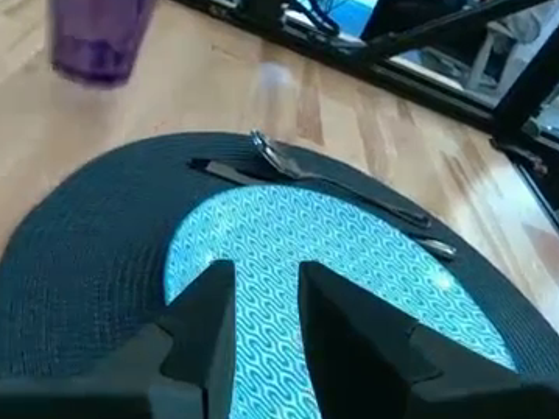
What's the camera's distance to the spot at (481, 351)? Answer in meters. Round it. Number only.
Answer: 0.32
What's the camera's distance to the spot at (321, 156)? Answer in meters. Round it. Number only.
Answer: 0.46
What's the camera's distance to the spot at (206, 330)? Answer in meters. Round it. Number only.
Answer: 0.07
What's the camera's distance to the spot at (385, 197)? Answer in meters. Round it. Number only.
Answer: 0.45
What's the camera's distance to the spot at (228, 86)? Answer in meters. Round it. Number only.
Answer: 0.50
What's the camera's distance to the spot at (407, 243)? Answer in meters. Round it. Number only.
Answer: 0.37
